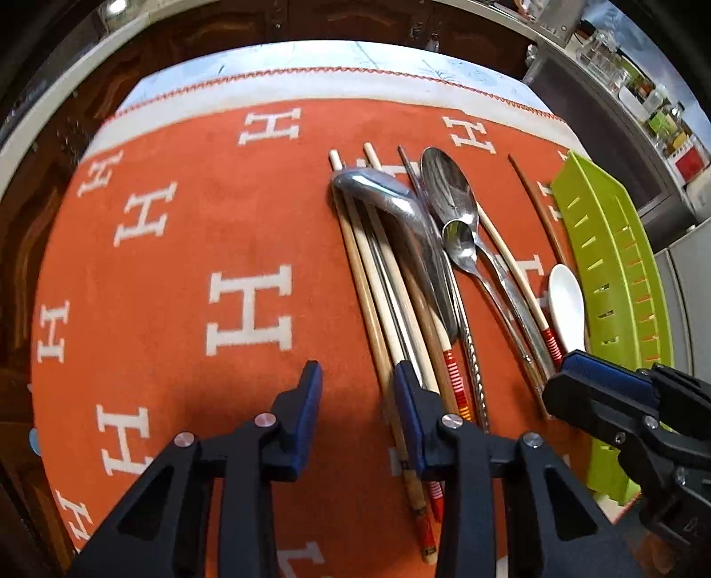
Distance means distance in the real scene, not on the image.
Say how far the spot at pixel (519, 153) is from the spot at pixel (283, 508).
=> The Euclidean distance from the spot at pixel (519, 153) to the spot at pixel (283, 508) measures 33.4 cm.
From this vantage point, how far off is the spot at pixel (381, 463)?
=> Seen from the camera, the spot at pixel (381, 463) lies at a depth of 11.7 cm.
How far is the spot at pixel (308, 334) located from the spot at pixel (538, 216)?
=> The spot at pixel (308, 334) and the spot at pixel (538, 216) sit about 20.0 cm from each other.
